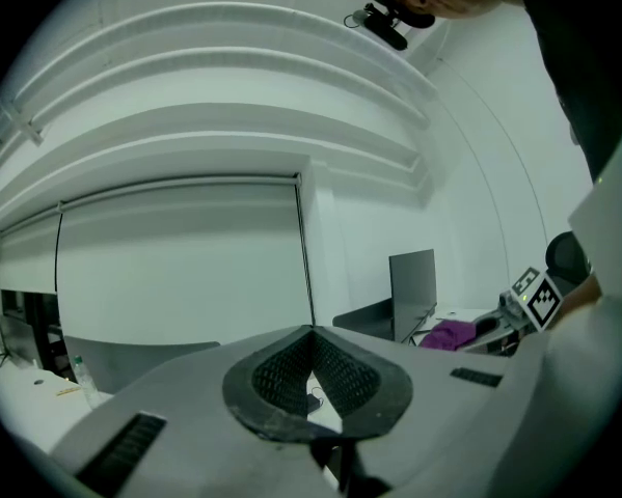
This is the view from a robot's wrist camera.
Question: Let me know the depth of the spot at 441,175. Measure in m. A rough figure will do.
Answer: Depth: 0.98 m.

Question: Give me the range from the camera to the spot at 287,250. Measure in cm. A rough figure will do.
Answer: The camera is 86 cm from the spot at 287,250.

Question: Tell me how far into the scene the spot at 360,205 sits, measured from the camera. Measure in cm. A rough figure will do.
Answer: Approximately 86 cm.

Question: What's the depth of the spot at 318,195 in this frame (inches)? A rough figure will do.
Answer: I'd say 29 in.

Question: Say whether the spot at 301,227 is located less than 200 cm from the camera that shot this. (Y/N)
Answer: Y.

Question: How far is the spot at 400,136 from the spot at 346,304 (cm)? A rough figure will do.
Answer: Approximately 133 cm.

